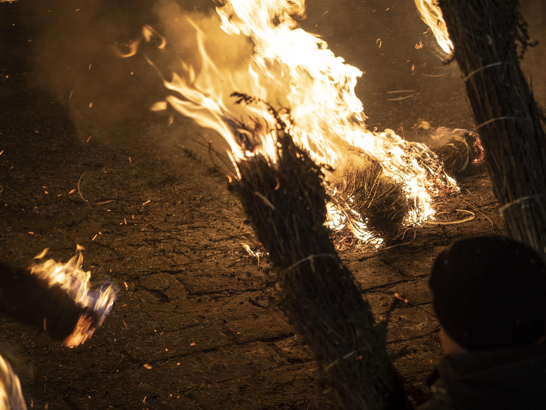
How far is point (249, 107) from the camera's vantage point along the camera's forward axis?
2.89m

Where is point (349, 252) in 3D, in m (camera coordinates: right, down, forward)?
(0.77, 0.48, 4.38)

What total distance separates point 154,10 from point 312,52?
318cm

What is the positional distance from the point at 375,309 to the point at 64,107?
4547mm

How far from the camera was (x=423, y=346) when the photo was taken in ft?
12.6

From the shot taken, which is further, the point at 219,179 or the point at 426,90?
the point at 426,90

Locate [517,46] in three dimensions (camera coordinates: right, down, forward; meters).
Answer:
(1.30, -0.84, 2.23)

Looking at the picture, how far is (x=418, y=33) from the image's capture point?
6257mm

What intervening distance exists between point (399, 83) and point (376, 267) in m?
2.70

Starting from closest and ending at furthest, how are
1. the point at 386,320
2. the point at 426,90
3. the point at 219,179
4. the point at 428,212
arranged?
the point at 386,320 < the point at 219,179 < the point at 428,212 < the point at 426,90

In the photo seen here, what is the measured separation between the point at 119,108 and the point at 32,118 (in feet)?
3.42

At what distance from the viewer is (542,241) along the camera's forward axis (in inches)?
85.7

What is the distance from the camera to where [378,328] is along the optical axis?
86.0 inches

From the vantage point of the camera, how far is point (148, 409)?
3986 millimetres

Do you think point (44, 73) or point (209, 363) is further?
point (44, 73)

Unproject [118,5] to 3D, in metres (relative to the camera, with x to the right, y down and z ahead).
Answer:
(-2.43, -3.17, 7.01)

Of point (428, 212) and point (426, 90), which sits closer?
point (428, 212)

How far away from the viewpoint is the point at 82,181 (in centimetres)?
498

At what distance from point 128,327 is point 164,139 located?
223cm

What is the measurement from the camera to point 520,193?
86.5 inches

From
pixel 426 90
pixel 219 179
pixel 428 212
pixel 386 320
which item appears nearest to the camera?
pixel 386 320

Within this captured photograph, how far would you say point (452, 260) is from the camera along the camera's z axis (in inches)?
54.4

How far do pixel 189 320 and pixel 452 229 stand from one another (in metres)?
2.77
